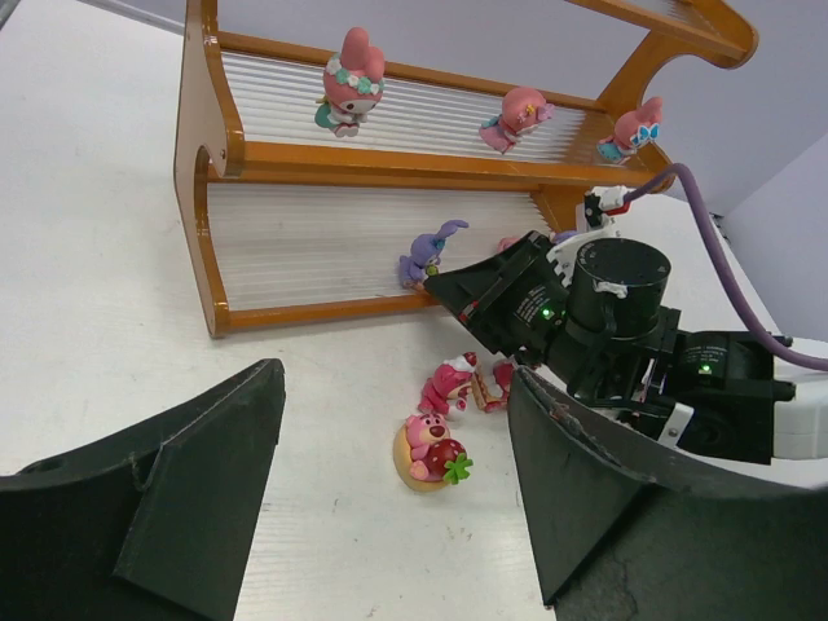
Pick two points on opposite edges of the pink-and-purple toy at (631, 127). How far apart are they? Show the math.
Actual size ≈ 3.9 cm
Endpoints: (622, 115), (644, 145)
Size in the image = √((644 - 622)² + (145 - 115)²) = 37 px
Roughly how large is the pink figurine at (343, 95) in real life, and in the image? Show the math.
Actual size ≈ 6.6 cm
Endpoints: (323, 127), (375, 48)
Size in the image = √((375 - 323)² + (127 - 48)²) = 95 px
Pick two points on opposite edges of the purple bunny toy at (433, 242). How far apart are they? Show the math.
Actual size ≈ 8.5 cm
Endpoints: (402, 285), (451, 219)
Size in the image = √((451 - 402)² + (285 - 219)²) = 82 px
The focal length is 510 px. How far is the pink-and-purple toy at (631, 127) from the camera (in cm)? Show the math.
Depth = focal length × actual size / size in the image = 510 × 3.9 / 37 = 53.8 cm
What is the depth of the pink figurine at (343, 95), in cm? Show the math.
Depth = focal length × actual size / size in the image = 510 × 6.6 / 95 = 35.4 cm
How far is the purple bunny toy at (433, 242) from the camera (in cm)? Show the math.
Depth = focal length × actual size / size in the image = 510 × 8.5 / 82 = 52.9 cm
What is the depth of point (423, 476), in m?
0.40
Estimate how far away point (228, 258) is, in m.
0.46
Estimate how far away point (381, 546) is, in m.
0.38
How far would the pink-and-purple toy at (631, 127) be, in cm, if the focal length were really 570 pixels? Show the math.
Depth = focal length × actual size / size in the image = 570 × 3.9 / 37 = 60.1 cm
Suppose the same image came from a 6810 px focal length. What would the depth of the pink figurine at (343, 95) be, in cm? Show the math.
Depth = focal length × actual size / size in the image = 6810 × 6.6 / 95 = 473.1 cm
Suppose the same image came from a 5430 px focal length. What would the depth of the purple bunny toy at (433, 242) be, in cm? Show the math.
Depth = focal length × actual size / size in the image = 5430 × 8.5 / 82 = 562.9 cm
